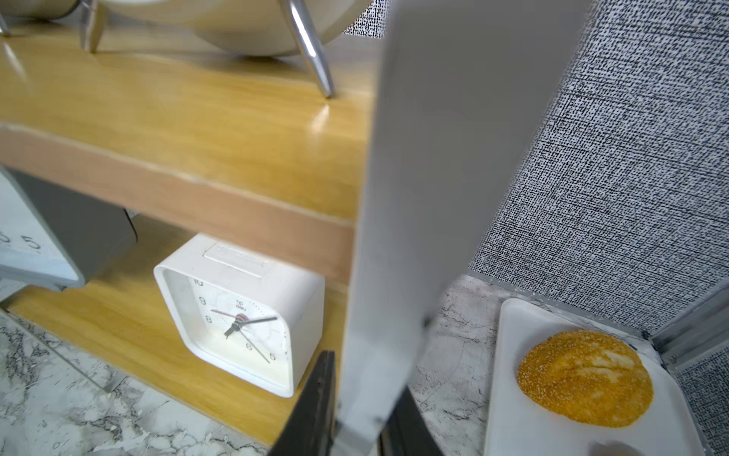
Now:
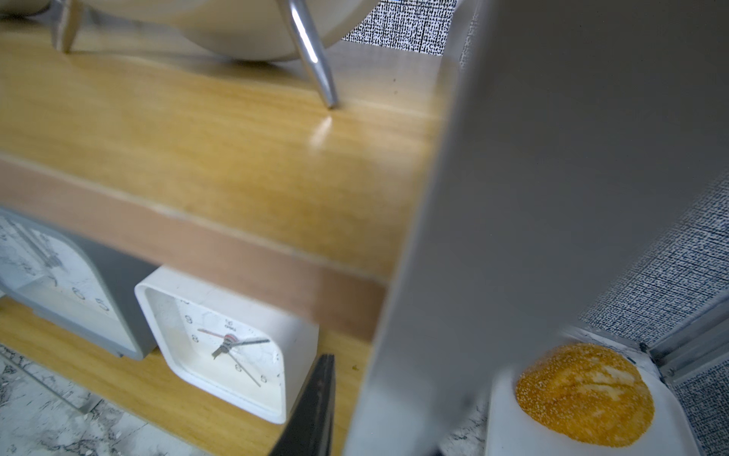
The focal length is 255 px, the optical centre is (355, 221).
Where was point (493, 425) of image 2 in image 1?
[495, 406]
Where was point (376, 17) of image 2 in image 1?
[380, 12]
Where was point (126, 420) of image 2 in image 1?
[146, 399]
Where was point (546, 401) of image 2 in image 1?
[547, 383]
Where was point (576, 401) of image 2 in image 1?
[576, 384]
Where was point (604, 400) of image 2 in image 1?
[603, 382]
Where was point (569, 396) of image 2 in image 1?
[569, 379]
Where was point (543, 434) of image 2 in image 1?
[543, 415]
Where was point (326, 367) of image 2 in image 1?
on the gripper
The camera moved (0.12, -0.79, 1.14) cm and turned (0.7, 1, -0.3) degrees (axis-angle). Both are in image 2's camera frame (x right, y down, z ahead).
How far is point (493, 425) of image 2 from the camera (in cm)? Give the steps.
Same point in image 1: (495, 406)
Lens distortion: small, but non-square pixels can throw off triangulation
Depth by eye ≈ 30.4 cm
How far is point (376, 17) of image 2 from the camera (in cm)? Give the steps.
Same point in image 1: (380, 12)
Lens distortion: small, but non-square pixels can throw off triangulation
Depth by eye ≈ 35.6 cm
